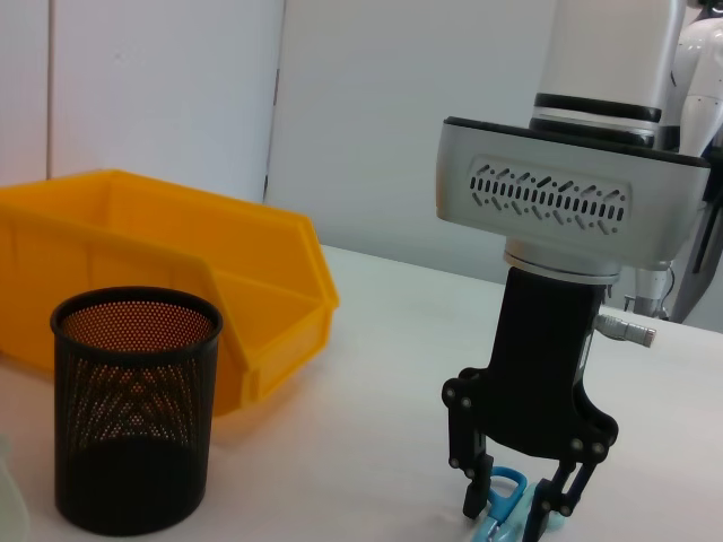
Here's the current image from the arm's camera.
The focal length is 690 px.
Give me the range from the camera to pixel (366, 51). 81.8 centimetres
How far does the camera sit from pixel (198, 471)? 36.6 centimetres
Is distance camera to pixel (459, 265) smaller than 210 centimetres? yes
For this image, is the camera closer to pixel (609, 461) or not, when compared with pixel (449, 376)? yes
Depth estimate for pixel (652, 413), please. 55.8 centimetres
